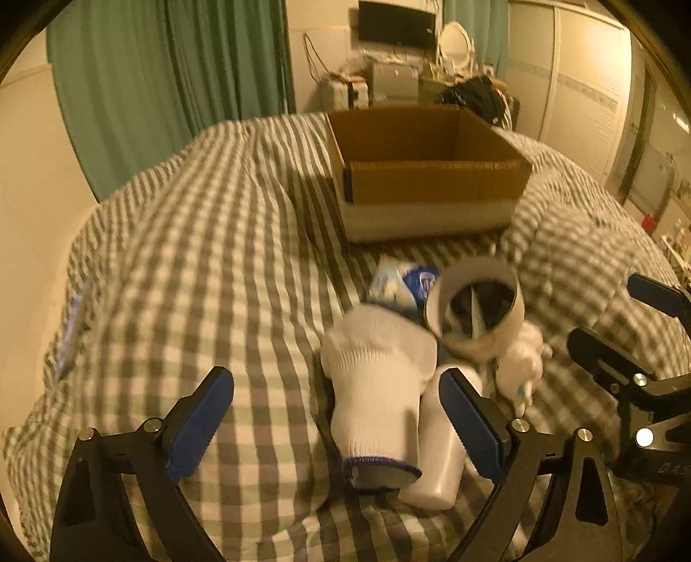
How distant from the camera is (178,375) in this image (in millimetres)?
114

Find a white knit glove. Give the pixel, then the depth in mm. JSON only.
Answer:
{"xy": [380, 389], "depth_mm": 127}

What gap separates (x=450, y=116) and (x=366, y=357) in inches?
15.59

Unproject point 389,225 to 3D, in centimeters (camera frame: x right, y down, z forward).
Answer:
(5.6, -7.2, 26.2)

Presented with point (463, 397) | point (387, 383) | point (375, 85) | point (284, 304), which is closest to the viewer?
point (463, 397)

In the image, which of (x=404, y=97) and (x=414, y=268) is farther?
(x=404, y=97)

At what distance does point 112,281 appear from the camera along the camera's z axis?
5.33 inches

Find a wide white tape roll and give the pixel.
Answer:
(480, 311)

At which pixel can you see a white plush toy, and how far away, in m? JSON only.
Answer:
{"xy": [518, 368], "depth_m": 0.145}

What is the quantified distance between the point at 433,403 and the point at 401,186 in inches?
7.23

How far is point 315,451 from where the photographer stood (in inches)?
4.80

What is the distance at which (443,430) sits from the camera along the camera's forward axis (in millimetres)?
131

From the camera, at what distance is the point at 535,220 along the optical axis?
25.5 centimetres

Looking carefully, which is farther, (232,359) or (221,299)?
(221,299)

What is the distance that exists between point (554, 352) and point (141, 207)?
552mm

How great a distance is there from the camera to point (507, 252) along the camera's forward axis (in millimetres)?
266

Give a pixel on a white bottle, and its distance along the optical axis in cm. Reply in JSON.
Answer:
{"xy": [436, 458], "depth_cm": 11.8}

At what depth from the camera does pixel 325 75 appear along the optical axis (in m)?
1.64

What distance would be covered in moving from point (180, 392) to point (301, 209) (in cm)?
26.5

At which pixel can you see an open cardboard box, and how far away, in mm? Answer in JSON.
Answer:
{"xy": [428, 173], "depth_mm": 213}

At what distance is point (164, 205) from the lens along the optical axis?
0.19m

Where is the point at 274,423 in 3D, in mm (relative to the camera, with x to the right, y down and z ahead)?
(-31, 65, 121)
